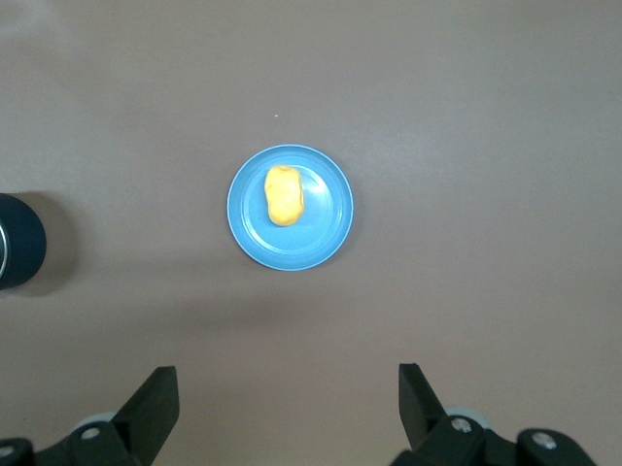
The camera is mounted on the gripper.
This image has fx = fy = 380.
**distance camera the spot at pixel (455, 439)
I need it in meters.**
0.098 meters.

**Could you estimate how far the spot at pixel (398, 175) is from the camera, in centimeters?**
60.0 centimeters.

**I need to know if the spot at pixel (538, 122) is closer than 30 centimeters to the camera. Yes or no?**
No.

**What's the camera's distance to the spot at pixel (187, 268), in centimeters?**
62.1 centimeters.

